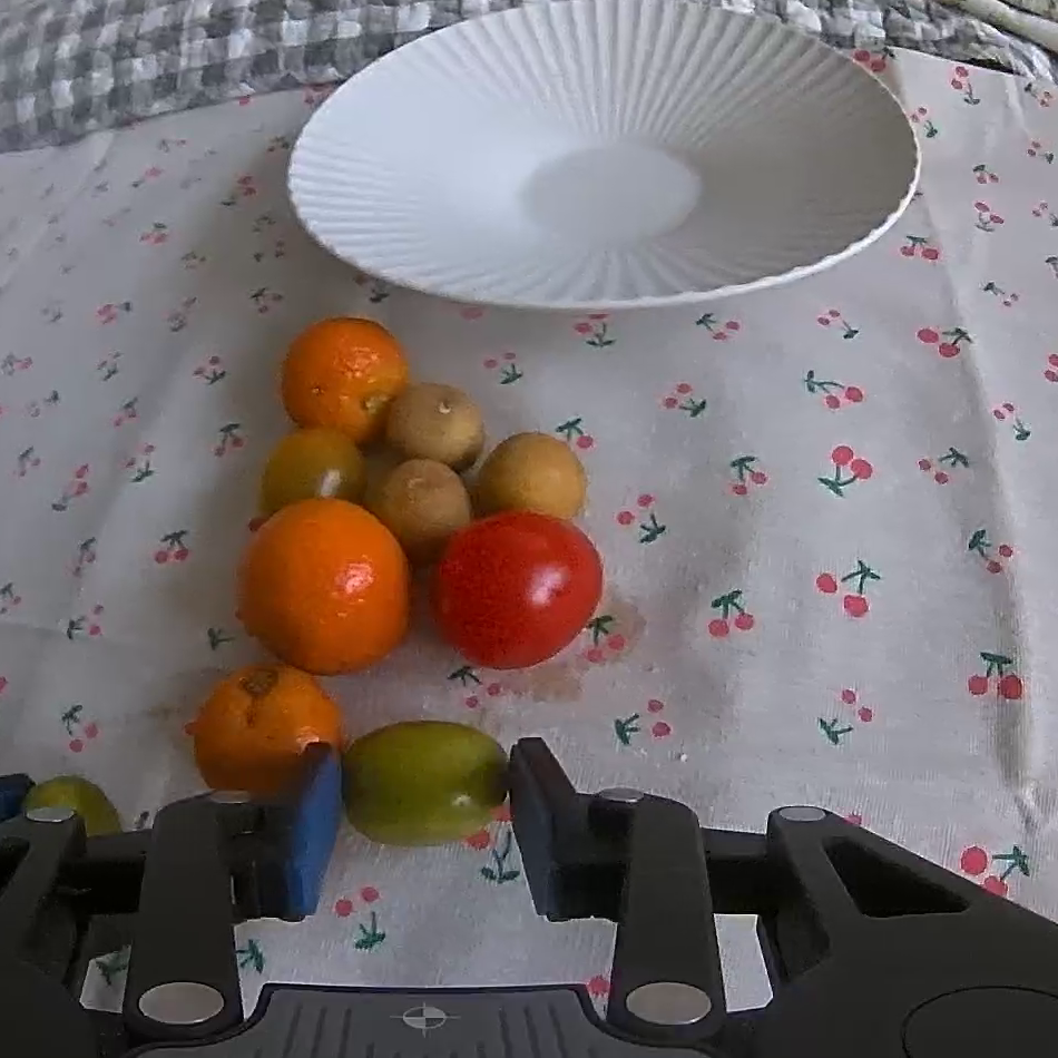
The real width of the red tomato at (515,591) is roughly four centimetres.
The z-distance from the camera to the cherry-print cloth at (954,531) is eighteen centimetres.
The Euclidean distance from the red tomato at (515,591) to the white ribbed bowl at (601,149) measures twenty-one centimetres.
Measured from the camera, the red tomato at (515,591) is eighteen centimetres away.
